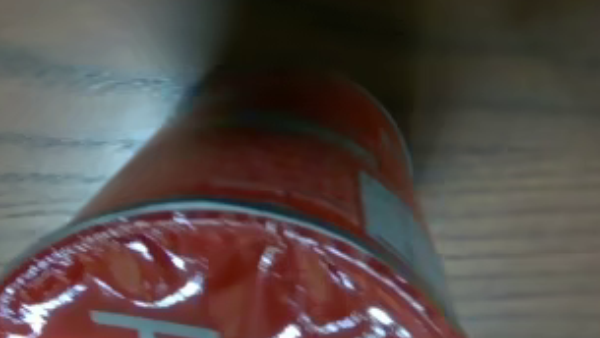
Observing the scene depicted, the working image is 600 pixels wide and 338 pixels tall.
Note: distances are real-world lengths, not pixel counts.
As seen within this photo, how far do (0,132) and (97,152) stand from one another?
0.027 meters

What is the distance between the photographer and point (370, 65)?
160 millimetres

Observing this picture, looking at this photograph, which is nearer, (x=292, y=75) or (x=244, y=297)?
(x=244, y=297)

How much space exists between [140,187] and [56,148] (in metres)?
0.100

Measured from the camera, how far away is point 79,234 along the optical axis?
0.236 ft

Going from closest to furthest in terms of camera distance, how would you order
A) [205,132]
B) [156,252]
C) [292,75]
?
[156,252] → [205,132] → [292,75]

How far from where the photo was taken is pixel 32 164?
0.171 m

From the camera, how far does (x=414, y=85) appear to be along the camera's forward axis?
0.161 metres

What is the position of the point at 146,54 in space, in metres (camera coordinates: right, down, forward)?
(-0.039, -0.029, 0.161)

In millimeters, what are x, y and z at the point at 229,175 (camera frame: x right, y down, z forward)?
(-9, 1, 81)

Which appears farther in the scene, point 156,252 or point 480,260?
point 480,260

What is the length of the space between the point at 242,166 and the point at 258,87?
6.2 centimetres

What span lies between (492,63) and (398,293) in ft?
0.332

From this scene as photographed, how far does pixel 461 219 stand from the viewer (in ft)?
0.559

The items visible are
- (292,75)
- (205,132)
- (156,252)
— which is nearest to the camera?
(156,252)

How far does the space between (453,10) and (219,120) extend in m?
0.070

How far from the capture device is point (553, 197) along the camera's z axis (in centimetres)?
16.7

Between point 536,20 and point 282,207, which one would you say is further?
point 536,20

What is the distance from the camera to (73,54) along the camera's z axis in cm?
16.2

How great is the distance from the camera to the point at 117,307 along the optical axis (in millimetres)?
73

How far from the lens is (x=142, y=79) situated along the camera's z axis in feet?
0.534

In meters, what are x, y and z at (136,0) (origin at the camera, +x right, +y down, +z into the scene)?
(-0.040, -0.041, 0.157)
